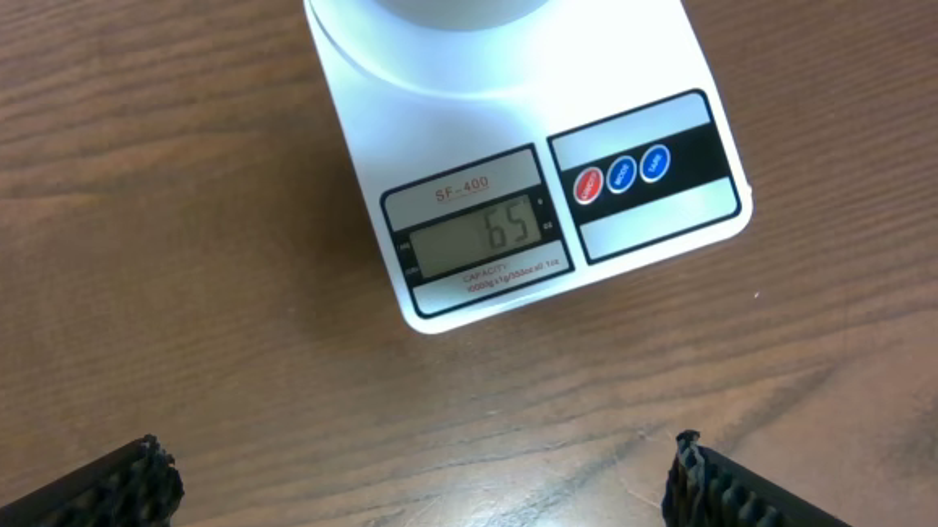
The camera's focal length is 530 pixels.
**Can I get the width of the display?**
It's about 1.9 cm across.

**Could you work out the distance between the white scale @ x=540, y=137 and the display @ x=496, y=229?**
Approximately 4.2 cm.

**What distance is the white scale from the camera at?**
Looks like 21.6 cm.

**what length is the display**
I'd guess 5.1 cm.

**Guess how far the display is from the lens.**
Roughly 21.7 cm from the viewpoint.

